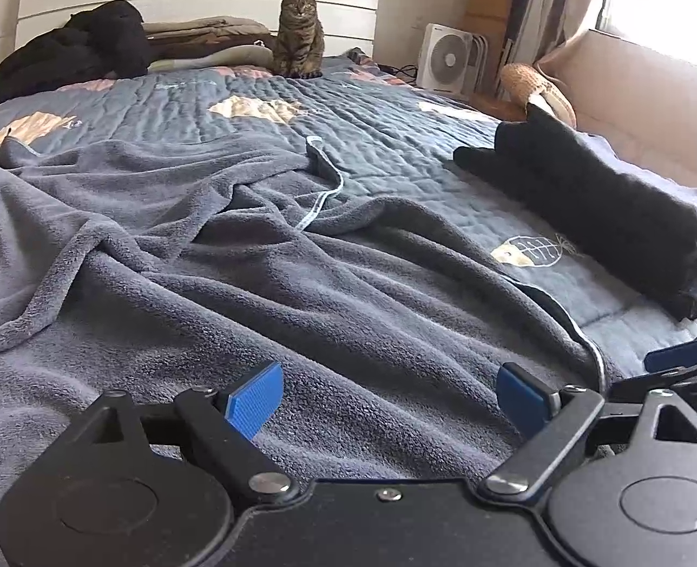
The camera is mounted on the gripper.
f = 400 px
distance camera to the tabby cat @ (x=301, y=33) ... 1139 millimeters.
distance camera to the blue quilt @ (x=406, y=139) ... 689 millimeters.
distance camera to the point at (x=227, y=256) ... 295 millimeters.
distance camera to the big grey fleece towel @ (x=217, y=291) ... 258 millimeters.
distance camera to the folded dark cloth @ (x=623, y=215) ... 394 millimeters.
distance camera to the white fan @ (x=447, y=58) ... 1658 millimeters.
